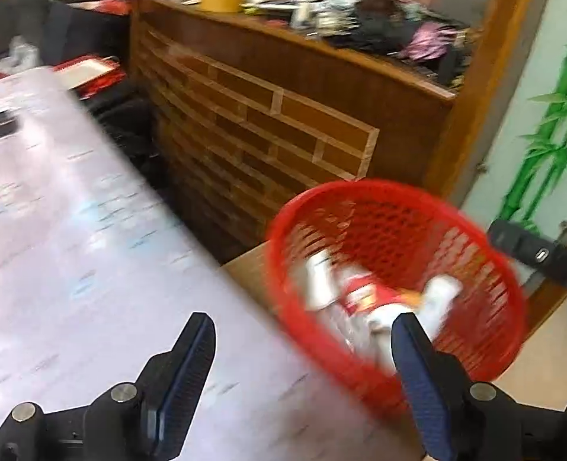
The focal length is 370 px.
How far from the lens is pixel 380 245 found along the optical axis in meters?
0.36

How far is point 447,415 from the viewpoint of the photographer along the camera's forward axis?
62mm

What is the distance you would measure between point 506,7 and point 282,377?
0.49 meters

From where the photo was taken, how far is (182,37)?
2.605 feet

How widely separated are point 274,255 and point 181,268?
8.1 cm

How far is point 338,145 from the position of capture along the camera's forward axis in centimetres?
63.3

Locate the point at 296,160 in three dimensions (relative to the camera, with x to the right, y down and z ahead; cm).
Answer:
(2.5, -13.8, 71.3)

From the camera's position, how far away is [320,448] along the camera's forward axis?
185mm

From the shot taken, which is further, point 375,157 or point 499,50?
point 375,157

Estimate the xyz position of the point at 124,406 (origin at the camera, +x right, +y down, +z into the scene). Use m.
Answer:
(-0.036, 0.039, 0.069)

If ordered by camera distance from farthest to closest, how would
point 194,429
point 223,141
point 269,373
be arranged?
point 223,141, point 269,373, point 194,429

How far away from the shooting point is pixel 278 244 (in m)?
0.25

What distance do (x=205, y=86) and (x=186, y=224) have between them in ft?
1.67

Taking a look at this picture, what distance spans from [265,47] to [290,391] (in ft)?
2.00

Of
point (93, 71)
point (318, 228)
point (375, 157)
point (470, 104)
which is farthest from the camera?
point (93, 71)

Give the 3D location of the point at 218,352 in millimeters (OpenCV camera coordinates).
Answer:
(-43, 79, 226)

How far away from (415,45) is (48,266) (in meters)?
0.57

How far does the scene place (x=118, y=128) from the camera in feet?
3.32

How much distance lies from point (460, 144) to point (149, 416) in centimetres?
52.7

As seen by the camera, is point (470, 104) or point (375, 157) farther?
point (375, 157)

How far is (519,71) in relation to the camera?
455 mm

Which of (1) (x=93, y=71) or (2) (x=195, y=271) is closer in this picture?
(2) (x=195, y=271)

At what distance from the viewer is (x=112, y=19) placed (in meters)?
1.04
